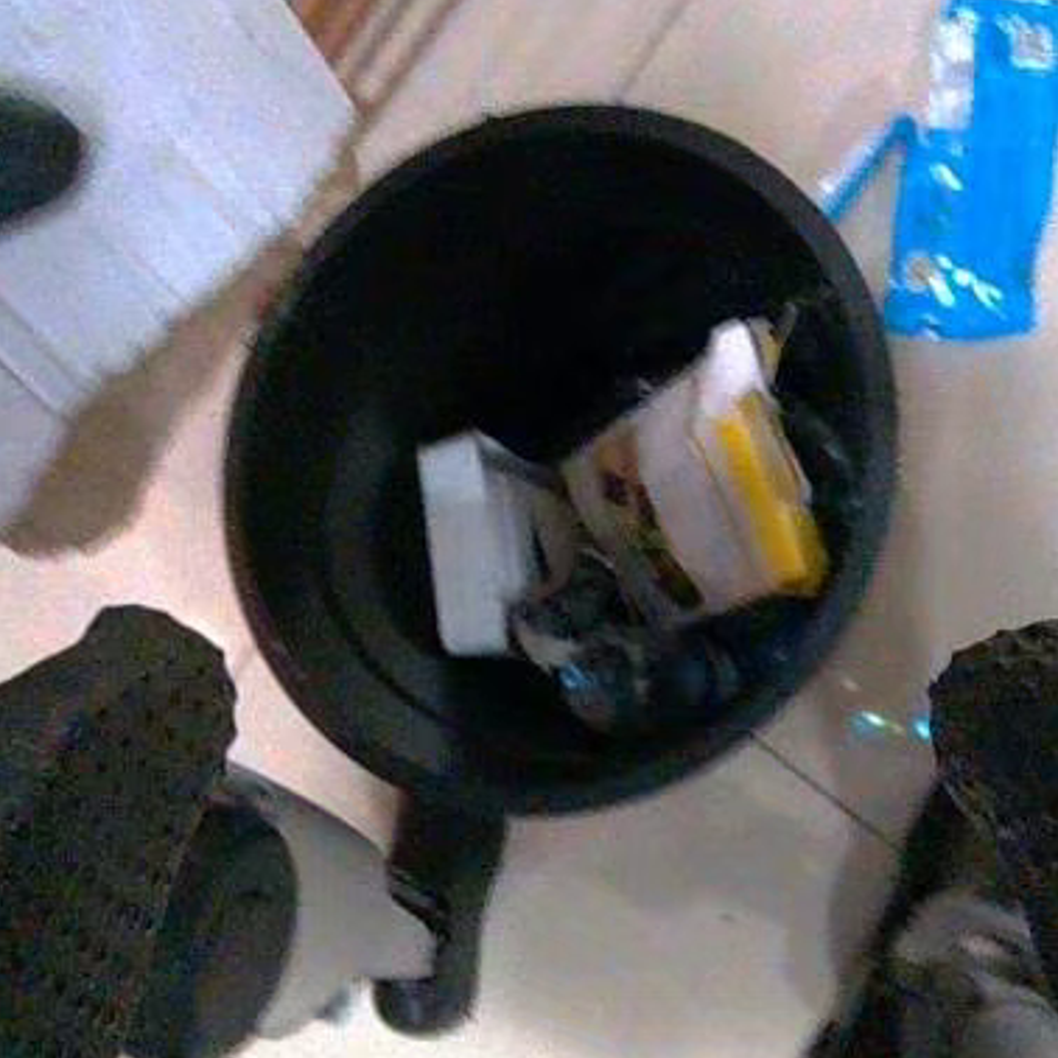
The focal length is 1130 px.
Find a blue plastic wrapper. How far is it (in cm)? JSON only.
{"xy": [978, 177], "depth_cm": 56.4}
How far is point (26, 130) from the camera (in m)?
0.167
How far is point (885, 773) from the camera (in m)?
0.569
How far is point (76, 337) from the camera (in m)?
0.206
